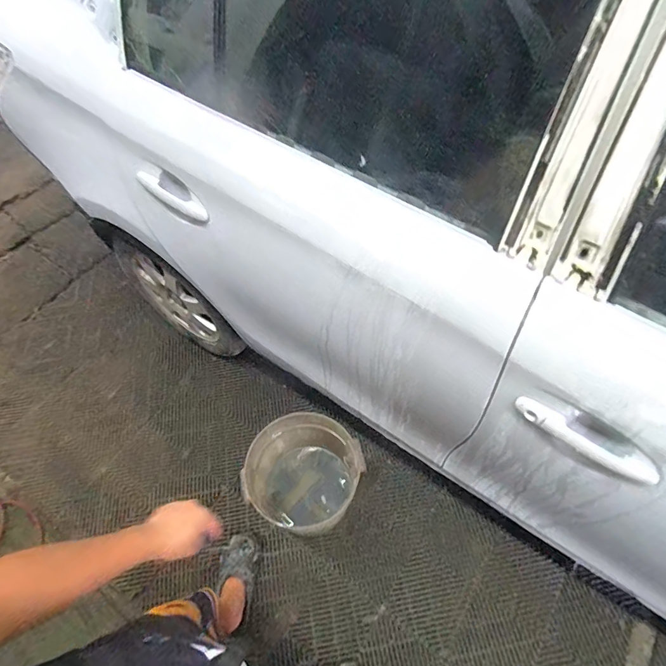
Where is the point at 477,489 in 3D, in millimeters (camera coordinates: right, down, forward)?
(366, 395, 1055)

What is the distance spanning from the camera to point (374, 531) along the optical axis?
4.296ft

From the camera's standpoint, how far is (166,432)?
59.41 inches

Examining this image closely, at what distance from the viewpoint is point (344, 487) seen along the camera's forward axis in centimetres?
131.9

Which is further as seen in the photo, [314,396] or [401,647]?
[314,396]

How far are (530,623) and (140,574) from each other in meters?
1.115

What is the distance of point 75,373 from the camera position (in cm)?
161.8

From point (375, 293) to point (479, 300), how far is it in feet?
0.550

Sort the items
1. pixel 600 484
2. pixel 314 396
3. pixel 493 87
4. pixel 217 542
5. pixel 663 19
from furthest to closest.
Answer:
1. pixel 314 396
2. pixel 217 542
3. pixel 600 484
4. pixel 493 87
5. pixel 663 19

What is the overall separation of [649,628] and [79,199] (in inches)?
79.43

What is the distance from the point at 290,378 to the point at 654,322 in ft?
3.668

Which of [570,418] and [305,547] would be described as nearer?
[570,418]

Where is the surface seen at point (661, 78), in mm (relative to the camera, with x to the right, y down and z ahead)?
(336, -261, 429)

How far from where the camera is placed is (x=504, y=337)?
2.075 feet

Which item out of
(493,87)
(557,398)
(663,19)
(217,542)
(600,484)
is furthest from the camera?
(217,542)

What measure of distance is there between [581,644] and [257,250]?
54.98 inches

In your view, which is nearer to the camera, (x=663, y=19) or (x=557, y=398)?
(x=663, y=19)

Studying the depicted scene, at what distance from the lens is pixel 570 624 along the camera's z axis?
1.163 meters

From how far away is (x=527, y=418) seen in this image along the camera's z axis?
2.222 ft

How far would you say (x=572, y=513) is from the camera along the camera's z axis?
0.809 m

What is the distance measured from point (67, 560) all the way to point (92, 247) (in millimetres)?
1799

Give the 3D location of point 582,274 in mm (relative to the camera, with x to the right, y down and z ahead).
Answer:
(335, -79, 561)

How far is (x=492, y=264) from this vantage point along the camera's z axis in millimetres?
611
